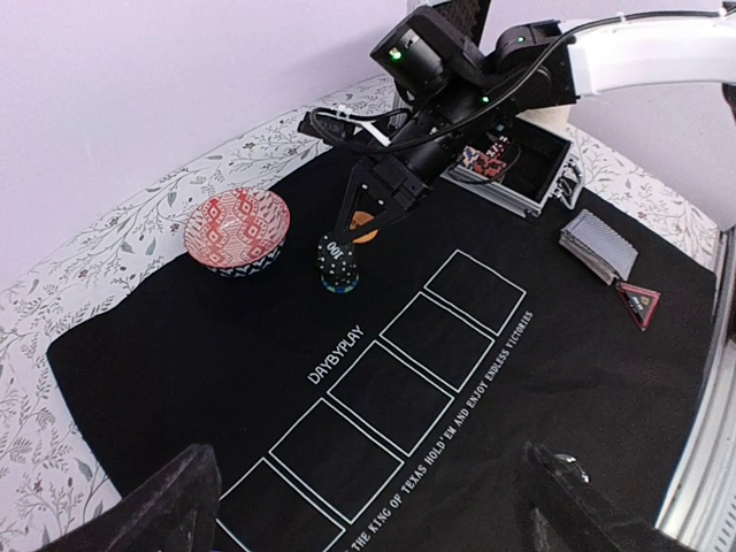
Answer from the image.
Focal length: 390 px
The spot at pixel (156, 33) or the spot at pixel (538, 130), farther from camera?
the spot at pixel (538, 130)

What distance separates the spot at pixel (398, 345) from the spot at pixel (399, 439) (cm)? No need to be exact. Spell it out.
nine centimetres

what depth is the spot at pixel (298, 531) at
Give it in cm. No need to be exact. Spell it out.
twenty-seven centimetres

